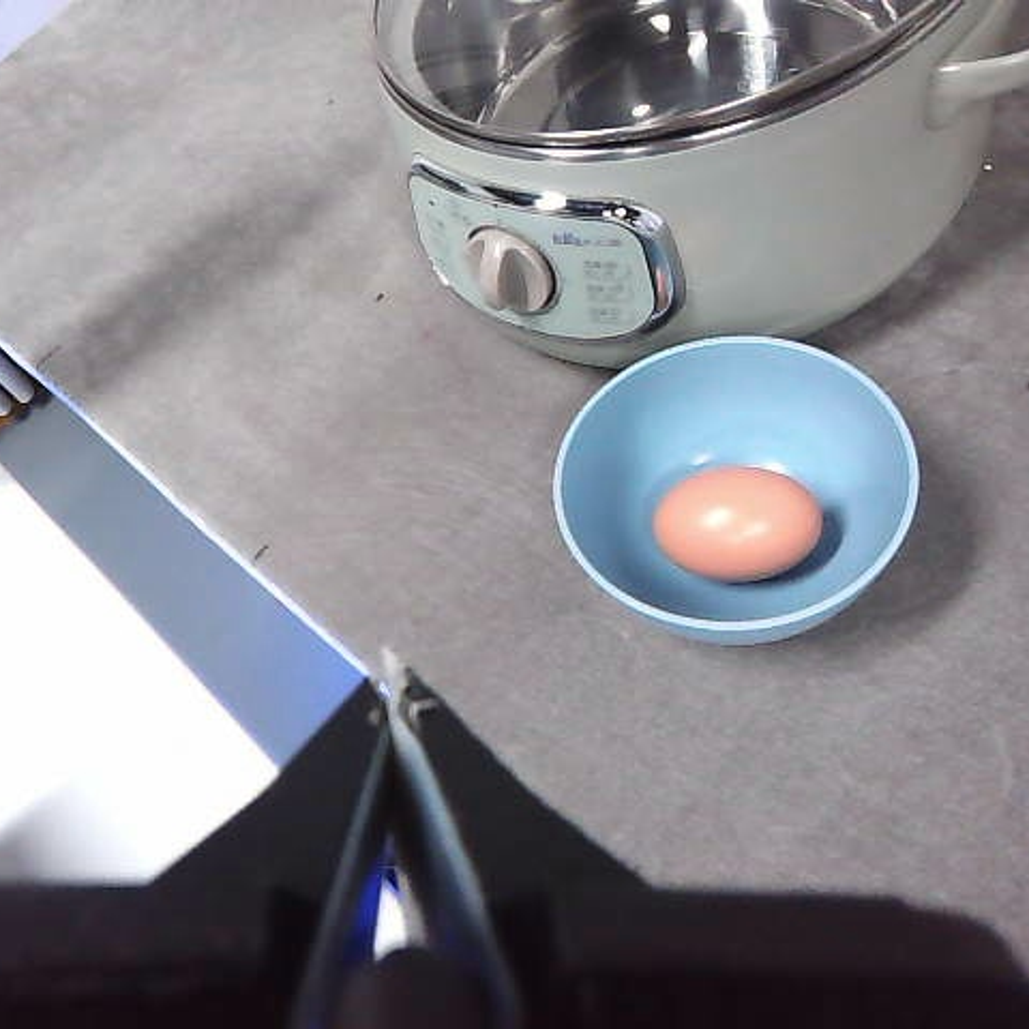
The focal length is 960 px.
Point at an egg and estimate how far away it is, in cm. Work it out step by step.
Location: (732, 524)
Endpoints: (658, 503), (814, 542)
Span in pixels = √((814 − 658)² + (542 − 503)²) = 161 px
Physical span ≈ 5.6 cm
Depth = focal length × physical span / span in pixels = 960 × 5.6 / 161 = 33.4 cm
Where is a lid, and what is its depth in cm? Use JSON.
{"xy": [541, 73], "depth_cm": 46.9}
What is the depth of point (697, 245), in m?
0.349
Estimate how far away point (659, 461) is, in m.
0.393
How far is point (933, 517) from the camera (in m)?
0.367
